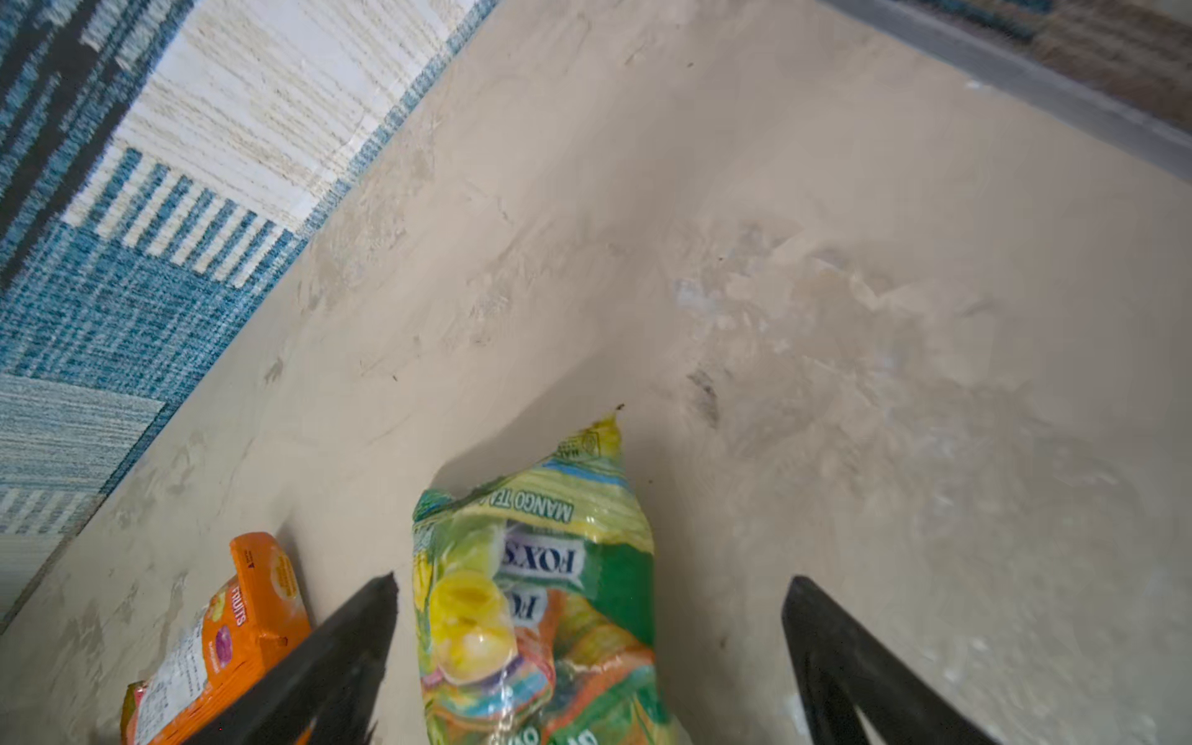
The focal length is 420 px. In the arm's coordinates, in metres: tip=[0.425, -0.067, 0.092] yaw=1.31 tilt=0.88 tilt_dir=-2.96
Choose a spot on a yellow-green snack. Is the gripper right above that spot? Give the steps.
Yellow-green snack: pixel (531, 554)
Spot straight below the gripper: (654, 576)
Error right in the picture ≈ -0.034 m
Error up in the picture ≈ 0.007 m
Picture right, in the arm's axes = (cos(yaw), sin(yaw)) = (cos(1.31), sin(1.31)) = (0.258, 0.966)
Picture up, in the arm's axes = (-sin(yaw), cos(yaw)) = (-0.966, 0.258)
Move = error right × picture right + error up × picture up = -0.034 × (0.258, 0.966) + 0.007 × (-0.966, 0.258) = (-0.016, -0.031) m
New position = tip + move = (0.425, -0.067) + (-0.016, -0.031) = (0.409, -0.098) m
Length of the move = √((-0.016)² + (-0.031)²) = 0.035 m
Lined up (within 0.02 m)? 0.035 ≥ 0.02, so no
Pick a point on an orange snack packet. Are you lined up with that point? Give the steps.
Orange snack packet: pixel (250, 627)
Spot straight below the gripper: (654, 576)
Error right in the picture ≈ -0.225 m
Error up in the picture ≈ -0.035 m
Picture right, in the arm's axes = (cos(yaw), sin(yaw)) = (cos(1.31), sin(1.31)) = (0.258, 0.966)
Picture up, in the arm's axes = (-sin(yaw), cos(yaw)) = (-0.966, 0.258)
Move = error right × picture right + error up × picture up = -0.225 × (0.258, 0.966) + (-0.035) × (-0.966, 0.258) = (-0.024, -0.226) m
New position = tip + move = (0.425, -0.067) + (-0.024, -0.226) = (0.401, -0.293) m
Length of the move = √((-0.024)² + (-0.226)²) = 0.227 m
Lined up (within 0.02 m)? 0.227 ≥ 0.02, so no
